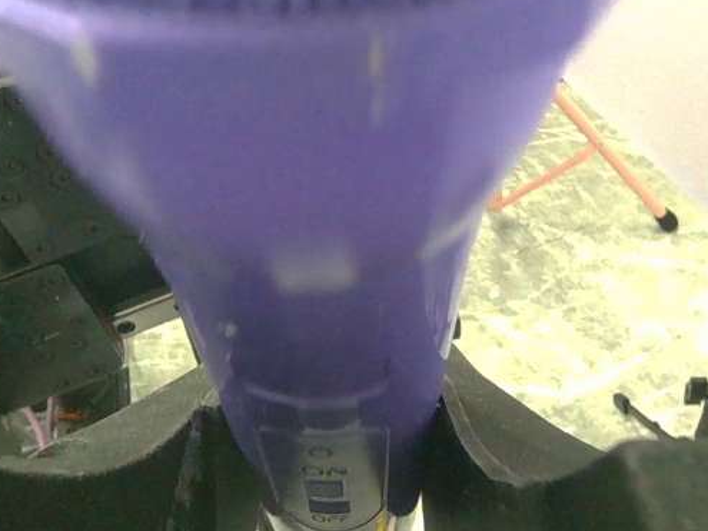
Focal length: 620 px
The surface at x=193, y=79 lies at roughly 4.3 centimetres from the camera.
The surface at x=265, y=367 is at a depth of 7.4 centimetres.
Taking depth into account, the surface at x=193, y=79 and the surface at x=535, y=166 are 83.9 centimetres apart.
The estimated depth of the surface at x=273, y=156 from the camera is 4.7 centimetres.
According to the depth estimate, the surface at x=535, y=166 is 83.3 centimetres from the camera.
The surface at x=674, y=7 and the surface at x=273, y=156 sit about 77.3 centimetres from each other.
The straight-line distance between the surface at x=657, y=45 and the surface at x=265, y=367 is 79.3 centimetres.
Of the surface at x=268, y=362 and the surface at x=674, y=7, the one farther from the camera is the surface at x=674, y=7.
